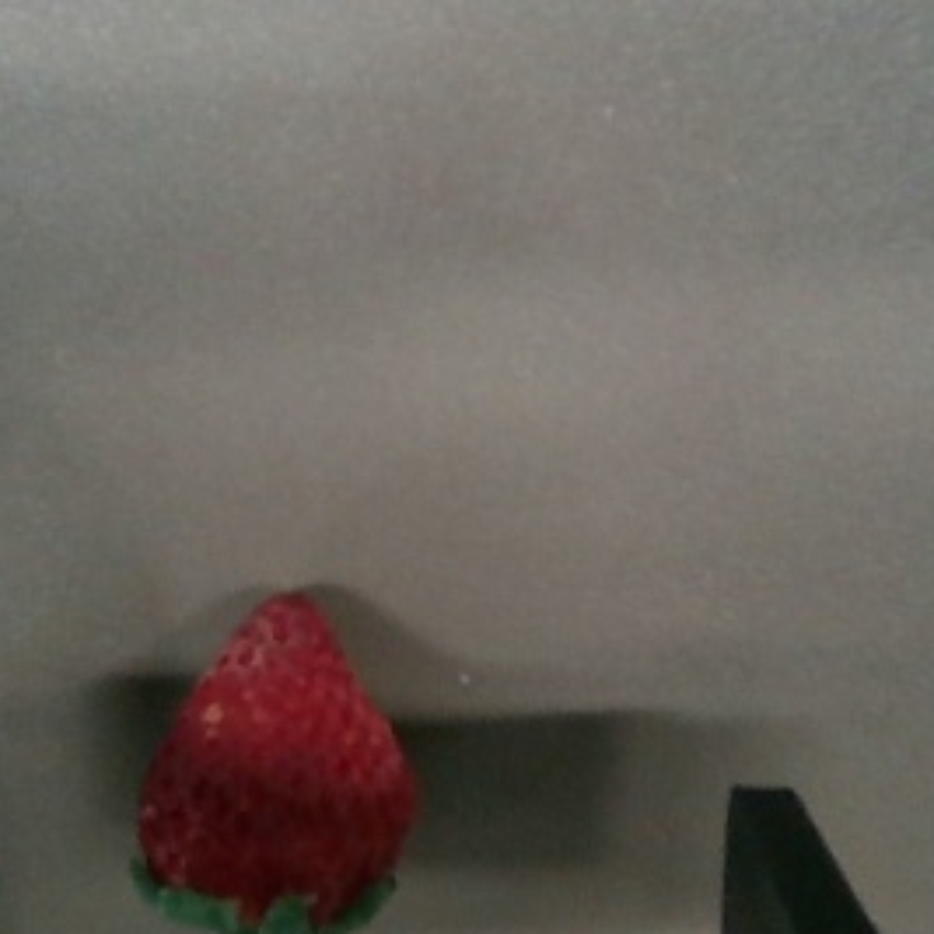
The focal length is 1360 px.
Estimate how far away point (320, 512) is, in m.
0.16
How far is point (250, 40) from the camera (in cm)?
14.6
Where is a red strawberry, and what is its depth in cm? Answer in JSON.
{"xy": [278, 778], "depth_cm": 14.6}
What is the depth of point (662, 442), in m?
0.15
